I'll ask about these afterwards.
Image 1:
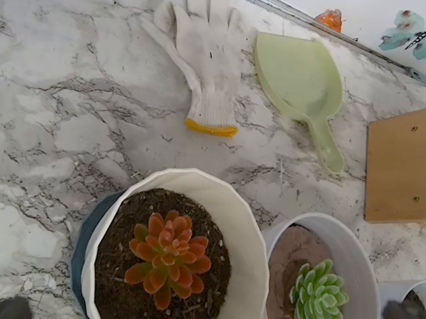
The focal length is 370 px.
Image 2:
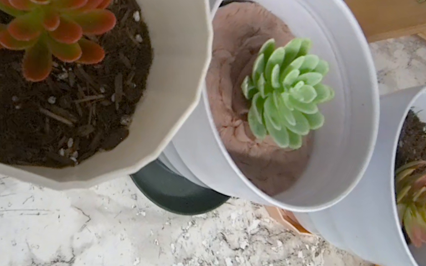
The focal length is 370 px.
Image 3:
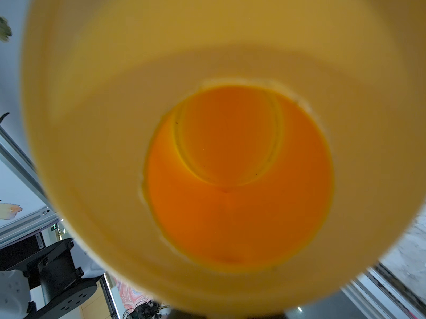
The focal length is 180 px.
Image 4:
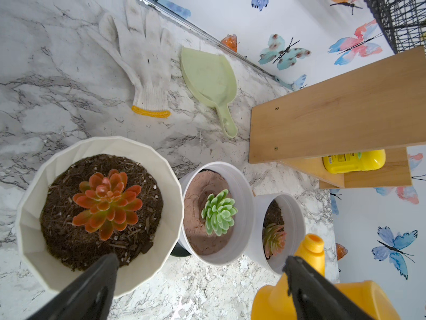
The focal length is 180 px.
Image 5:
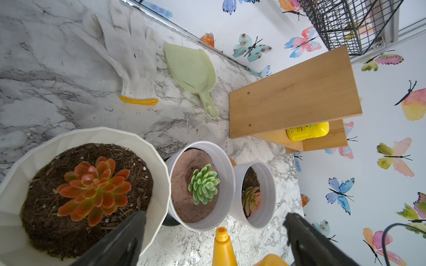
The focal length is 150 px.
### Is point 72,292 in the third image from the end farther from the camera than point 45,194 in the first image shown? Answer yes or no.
No

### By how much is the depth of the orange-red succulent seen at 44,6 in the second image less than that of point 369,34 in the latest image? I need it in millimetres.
385 mm

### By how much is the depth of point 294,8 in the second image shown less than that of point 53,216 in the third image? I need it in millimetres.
250 mm

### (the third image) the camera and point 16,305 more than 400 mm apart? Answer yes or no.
No

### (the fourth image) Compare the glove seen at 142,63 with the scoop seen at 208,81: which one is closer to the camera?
The glove

